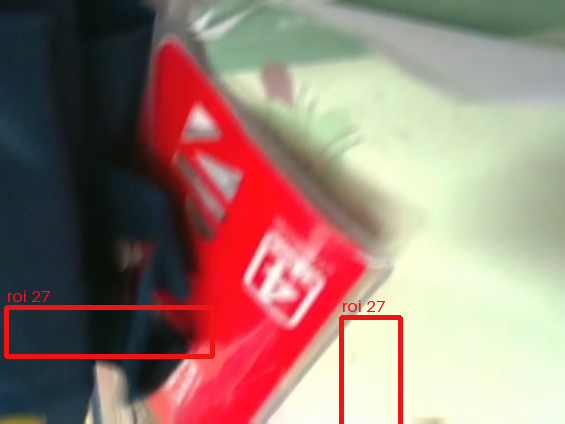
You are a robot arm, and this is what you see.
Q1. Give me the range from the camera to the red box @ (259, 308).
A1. Roughly 15.5 centimetres from the viewpoint.

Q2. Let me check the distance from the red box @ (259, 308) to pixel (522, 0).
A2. I get 9.0 centimetres.

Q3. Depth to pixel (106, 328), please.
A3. Somewhere near 17.5 centimetres.

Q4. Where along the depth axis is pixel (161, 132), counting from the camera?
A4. Estimated at 16.1 centimetres.

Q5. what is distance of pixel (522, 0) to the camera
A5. Maybe 10.3 centimetres.

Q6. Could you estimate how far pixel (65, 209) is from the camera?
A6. Its depth is about 14.9 centimetres.

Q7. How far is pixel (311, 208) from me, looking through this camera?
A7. I'd estimate 13.0 centimetres.

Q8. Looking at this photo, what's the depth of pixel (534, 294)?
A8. About 11.8 centimetres from the camera.

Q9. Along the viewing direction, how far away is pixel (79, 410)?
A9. That's 17.0 centimetres.

